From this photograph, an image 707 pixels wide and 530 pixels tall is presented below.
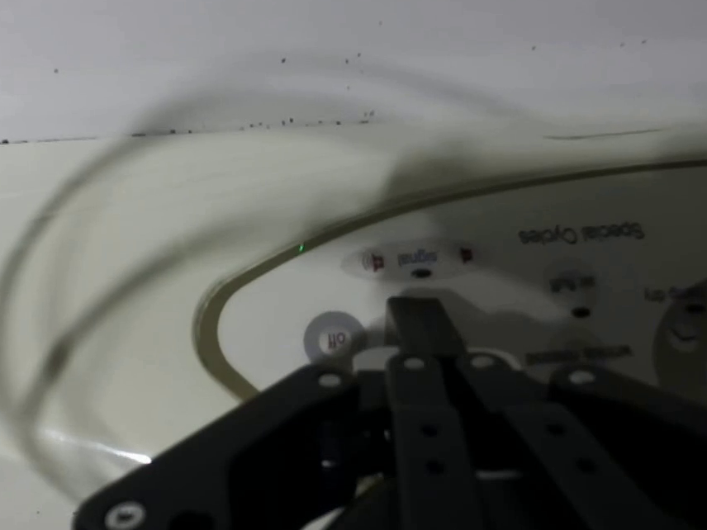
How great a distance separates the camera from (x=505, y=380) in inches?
4.87

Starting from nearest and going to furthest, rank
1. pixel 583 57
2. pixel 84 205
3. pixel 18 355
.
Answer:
pixel 18 355
pixel 84 205
pixel 583 57

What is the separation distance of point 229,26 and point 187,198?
0.180ft

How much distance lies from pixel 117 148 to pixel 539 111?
0.147 metres

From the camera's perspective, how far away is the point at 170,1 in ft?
0.573

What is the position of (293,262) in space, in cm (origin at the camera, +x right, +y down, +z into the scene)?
(-1.9, -0.1, 18.7)

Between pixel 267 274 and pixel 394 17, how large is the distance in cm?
8.9

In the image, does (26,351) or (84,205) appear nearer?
(26,351)

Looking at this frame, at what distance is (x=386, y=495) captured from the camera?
91mm

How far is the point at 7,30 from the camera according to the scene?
6.75 inches

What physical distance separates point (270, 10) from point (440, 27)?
5.4 cm

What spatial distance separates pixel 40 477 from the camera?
170 mm

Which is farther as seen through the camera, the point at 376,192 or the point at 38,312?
the point at 376,192

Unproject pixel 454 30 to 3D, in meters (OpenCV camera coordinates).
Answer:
(0.032, -0.075, 0.196)

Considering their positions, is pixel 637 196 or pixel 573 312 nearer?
pixel 573 312

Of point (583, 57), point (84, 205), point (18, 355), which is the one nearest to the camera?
point (18, 355)

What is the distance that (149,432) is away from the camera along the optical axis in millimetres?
164

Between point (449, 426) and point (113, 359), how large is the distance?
0.358 feet

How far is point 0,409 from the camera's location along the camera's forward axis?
0.159m

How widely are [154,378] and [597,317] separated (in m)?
0.132

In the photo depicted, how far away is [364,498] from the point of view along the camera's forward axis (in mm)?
93

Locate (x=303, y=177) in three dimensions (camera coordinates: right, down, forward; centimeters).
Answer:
(-1.7, -2.9, 20.2)

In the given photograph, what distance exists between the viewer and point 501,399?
11.6cm
